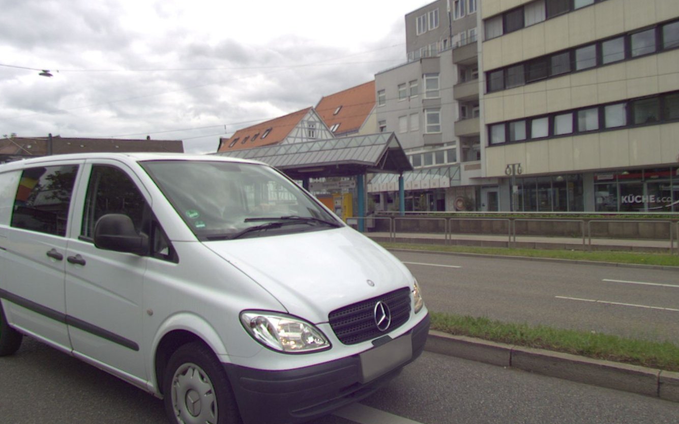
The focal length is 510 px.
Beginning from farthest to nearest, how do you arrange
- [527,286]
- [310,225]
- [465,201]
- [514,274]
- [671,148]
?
[465,201]
[671,148]
[514,274]
[527,286]
[310,225]

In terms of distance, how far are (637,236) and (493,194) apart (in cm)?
2011

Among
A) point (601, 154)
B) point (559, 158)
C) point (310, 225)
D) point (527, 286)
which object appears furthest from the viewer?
point (559, 158)

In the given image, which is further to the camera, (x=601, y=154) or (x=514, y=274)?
(x=601, y=154)

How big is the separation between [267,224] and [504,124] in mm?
35468

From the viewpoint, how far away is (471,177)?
40.0 m

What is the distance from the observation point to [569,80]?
107 feet

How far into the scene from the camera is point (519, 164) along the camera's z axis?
1396 inches

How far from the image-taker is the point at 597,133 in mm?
31439

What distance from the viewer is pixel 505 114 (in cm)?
3620

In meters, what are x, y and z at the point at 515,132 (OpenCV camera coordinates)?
(12.36, -5.45, 36.22)

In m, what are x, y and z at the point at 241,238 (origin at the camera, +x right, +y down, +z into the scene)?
(-0.69, 0.18, 3.56)

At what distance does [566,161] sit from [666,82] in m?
6.77

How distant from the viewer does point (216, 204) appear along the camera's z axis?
5231mm

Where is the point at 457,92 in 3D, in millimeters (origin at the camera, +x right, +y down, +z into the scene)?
(9292, -9180, 40331)

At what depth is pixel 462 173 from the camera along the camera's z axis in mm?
40727

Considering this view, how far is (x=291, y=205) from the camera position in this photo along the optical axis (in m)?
4.67

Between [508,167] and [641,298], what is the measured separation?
95.0ft

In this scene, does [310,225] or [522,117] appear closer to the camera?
[310,225]

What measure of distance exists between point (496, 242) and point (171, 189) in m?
16.8

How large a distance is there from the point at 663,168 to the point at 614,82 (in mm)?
5687

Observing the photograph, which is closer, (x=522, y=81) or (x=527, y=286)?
(x=527, y=286)

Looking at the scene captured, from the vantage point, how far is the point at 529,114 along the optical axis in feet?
114
